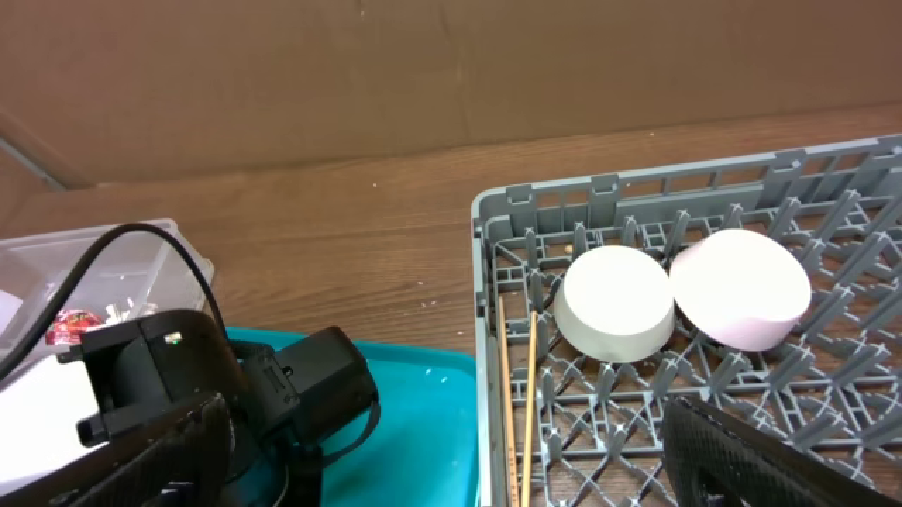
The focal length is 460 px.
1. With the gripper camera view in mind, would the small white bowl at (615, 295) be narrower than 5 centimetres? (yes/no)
No
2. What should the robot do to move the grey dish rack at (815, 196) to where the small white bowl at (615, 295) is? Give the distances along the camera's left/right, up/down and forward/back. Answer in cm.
26.4 left, 10.4 down, 9.0 back
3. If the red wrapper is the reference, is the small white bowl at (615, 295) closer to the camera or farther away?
closer
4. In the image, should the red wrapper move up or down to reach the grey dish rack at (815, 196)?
up
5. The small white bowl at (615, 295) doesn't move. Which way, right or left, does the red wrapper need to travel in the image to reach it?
right
